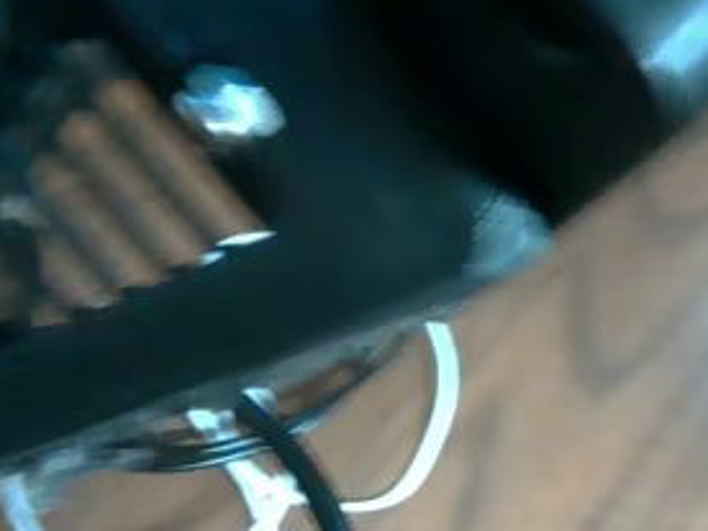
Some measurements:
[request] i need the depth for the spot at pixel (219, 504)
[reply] 28.6 centimeters
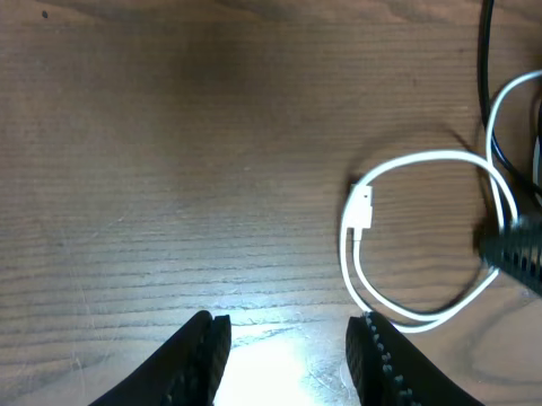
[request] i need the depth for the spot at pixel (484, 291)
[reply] 24.4 centimeters
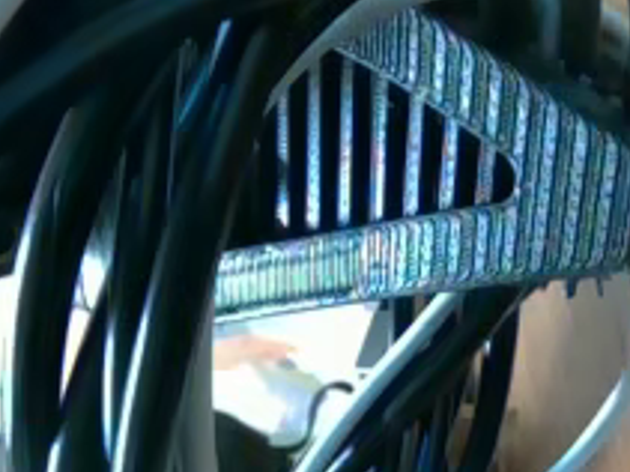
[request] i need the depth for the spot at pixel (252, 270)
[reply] 13.1 centimeters
